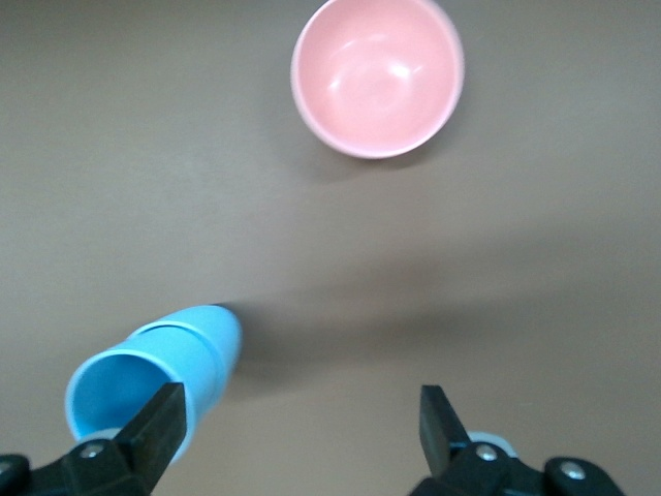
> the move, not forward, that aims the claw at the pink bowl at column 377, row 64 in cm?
5.3 centimeters to the right, 20.3 centimeters up
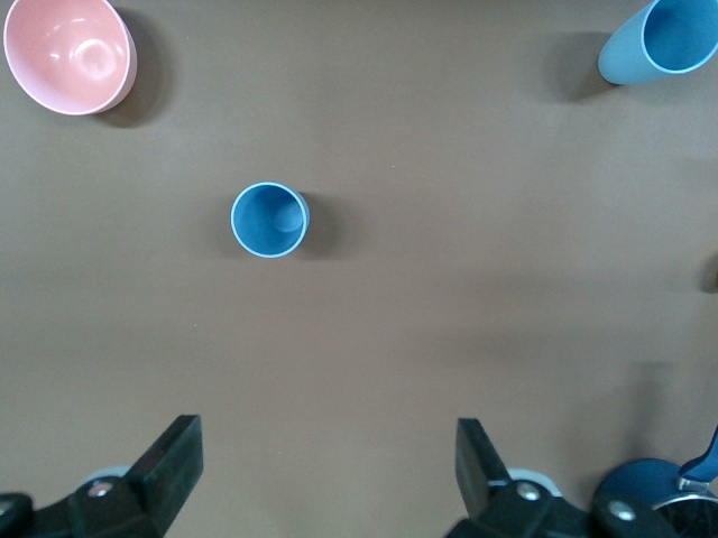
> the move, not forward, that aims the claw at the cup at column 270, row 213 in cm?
10.1 centimeters to the left, 8.7 centimeters up
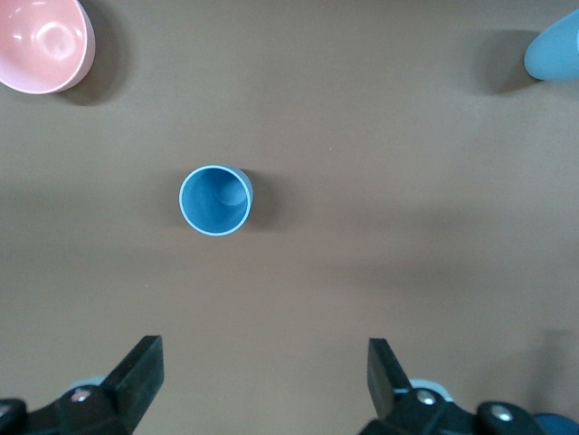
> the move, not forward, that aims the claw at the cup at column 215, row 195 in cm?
9.2 centimeters to the left, 5.5 centimeters up
